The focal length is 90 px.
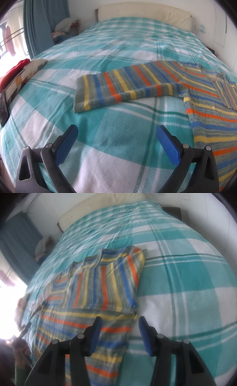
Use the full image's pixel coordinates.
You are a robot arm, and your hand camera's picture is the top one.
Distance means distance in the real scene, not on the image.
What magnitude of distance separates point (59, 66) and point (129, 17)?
1327 millimetres

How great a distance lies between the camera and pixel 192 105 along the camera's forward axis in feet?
0.443

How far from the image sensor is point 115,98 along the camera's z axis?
0.526ft

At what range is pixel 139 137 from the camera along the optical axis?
0.116 m

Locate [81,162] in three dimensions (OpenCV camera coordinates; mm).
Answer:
(-47, 84, 93)

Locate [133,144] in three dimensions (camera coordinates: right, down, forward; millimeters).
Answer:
(19, 62, 111)

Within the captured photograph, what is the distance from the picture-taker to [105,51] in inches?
13.14

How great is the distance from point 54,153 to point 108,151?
7.0 cm

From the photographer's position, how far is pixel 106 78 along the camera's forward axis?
0.208m

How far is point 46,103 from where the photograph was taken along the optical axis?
16.8 cm

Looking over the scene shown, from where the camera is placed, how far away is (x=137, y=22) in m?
0.958

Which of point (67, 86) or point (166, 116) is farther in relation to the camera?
point (67, 86)

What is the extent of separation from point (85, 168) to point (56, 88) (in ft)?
0.641

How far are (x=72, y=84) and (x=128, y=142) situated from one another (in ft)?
0.580

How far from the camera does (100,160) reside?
96mm

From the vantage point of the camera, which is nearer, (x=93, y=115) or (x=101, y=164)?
(x=101, y=164)

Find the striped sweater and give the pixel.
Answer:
(201, 95)

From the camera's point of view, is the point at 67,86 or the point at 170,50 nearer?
the point at 67,86
